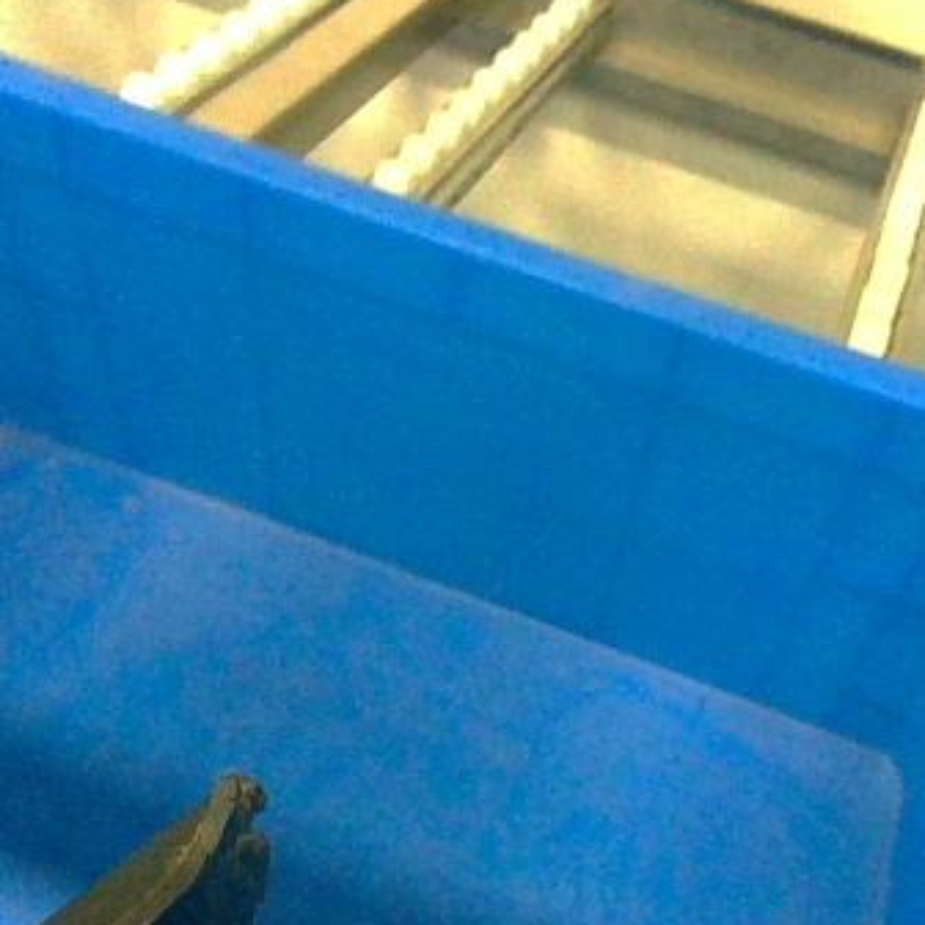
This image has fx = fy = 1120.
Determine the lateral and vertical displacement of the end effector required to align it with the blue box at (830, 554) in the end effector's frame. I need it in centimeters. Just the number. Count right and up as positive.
(+5.5, -9.7)
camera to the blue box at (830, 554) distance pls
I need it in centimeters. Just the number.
34.9
